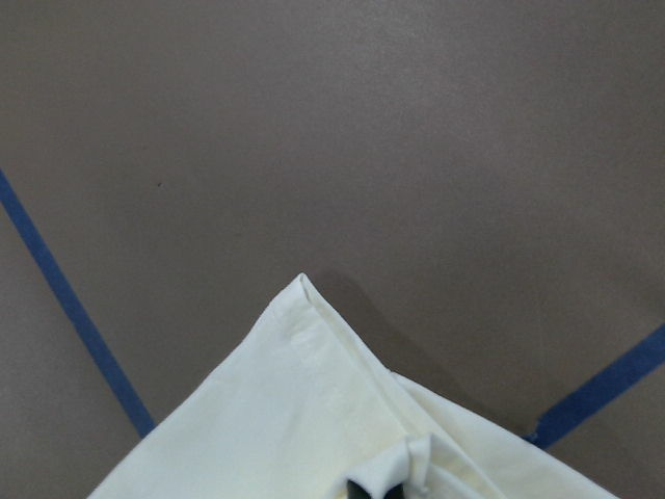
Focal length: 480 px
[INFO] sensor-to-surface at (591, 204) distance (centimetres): 18.2
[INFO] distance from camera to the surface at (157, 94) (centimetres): 24.4
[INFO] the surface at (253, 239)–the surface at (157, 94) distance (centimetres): 9.4
